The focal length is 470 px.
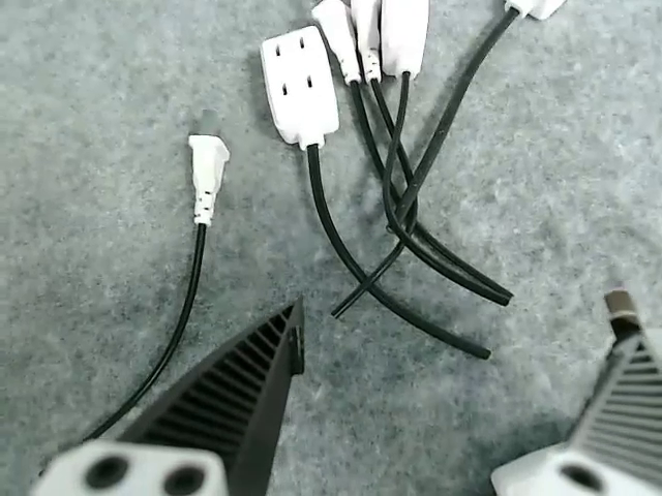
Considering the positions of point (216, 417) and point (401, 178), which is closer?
point (216, 417)

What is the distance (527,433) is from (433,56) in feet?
0.572

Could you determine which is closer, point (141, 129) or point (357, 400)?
point (357, 400)

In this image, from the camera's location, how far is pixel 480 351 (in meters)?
0.188

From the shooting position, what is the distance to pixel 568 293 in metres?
0.192

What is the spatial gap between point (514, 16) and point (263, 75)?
124mm

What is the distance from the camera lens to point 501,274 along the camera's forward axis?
0.647ft

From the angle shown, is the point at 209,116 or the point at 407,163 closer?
the point at 407,163

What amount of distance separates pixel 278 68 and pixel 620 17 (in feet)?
0.548

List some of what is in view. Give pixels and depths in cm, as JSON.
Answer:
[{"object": "loose white plug", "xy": [207, 175], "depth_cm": 20.8}, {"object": "white outlet socket", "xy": [297, 85], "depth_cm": 20.9}]

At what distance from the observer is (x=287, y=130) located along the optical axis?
0.695 ft

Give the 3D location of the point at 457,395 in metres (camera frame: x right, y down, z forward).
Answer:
(0.051, 0.059, 0.187)

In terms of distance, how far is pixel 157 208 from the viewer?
221 mm

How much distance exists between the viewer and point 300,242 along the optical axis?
0.688 ft

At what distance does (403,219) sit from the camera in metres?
0.202

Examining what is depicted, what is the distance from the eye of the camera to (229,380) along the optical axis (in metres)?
0.098

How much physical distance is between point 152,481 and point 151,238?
0.163 meters

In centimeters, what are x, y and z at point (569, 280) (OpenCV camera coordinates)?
(9.9, 1.3, 19.4)
